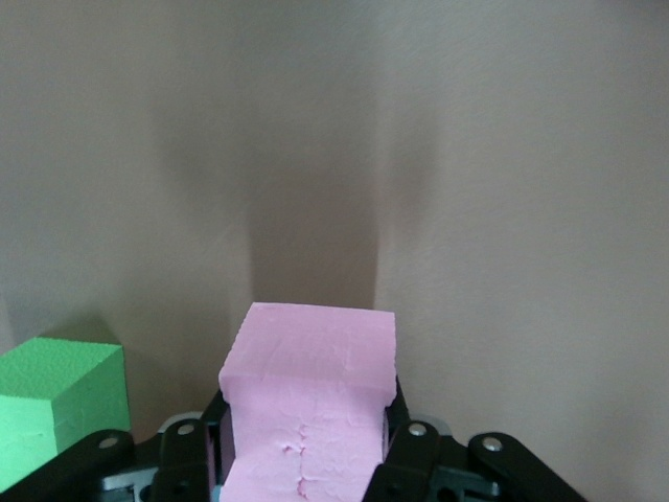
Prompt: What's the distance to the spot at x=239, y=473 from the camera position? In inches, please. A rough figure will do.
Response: Its depth is about 6 in.

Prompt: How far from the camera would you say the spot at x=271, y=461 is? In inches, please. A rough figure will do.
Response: 5 in.

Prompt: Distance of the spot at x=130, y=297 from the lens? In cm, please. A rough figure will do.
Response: It's 24 cm away.

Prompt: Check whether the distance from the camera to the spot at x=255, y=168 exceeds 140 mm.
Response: Yes.

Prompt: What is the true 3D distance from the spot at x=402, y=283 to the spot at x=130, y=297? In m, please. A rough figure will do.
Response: Looks like 0.16 m.

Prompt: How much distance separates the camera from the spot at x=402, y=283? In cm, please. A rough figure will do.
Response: It's about 23 cm away.

